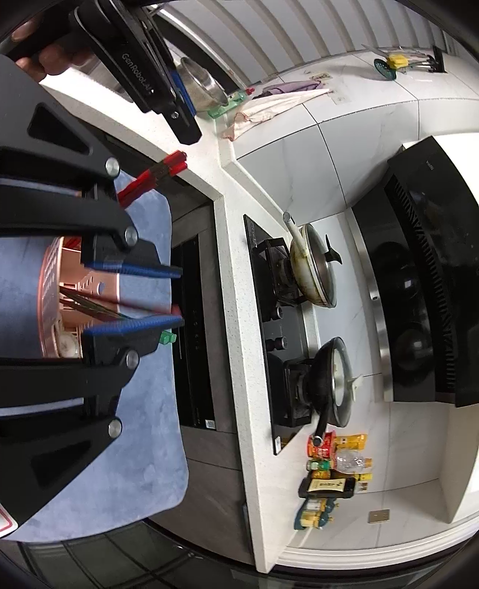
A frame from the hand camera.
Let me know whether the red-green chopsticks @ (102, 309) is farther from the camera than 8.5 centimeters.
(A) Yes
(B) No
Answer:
(A) Yes
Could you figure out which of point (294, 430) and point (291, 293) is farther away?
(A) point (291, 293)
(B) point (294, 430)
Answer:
(A) point (291, 293)
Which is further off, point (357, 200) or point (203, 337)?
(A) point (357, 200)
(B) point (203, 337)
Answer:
(A) point (357, 200)
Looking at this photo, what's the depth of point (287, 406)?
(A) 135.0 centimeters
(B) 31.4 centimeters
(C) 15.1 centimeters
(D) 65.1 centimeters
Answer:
(D) 65.1 centimeters
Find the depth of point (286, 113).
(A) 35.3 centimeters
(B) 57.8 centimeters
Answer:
(B) 57.8 centimeters
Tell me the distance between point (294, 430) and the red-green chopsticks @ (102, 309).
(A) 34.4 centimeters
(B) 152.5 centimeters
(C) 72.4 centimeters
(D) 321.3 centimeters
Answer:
(C) 72.4 centimeters
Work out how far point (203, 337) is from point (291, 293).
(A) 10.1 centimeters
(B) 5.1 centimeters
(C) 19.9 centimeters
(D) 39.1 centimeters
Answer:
(D) 39.1 centimeters
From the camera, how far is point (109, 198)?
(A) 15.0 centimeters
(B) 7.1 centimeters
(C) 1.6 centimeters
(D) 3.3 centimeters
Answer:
(B) 7.1 centimeters
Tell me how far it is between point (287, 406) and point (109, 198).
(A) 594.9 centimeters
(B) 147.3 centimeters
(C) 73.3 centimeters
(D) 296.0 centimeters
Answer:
(C) 73.3 centimeters
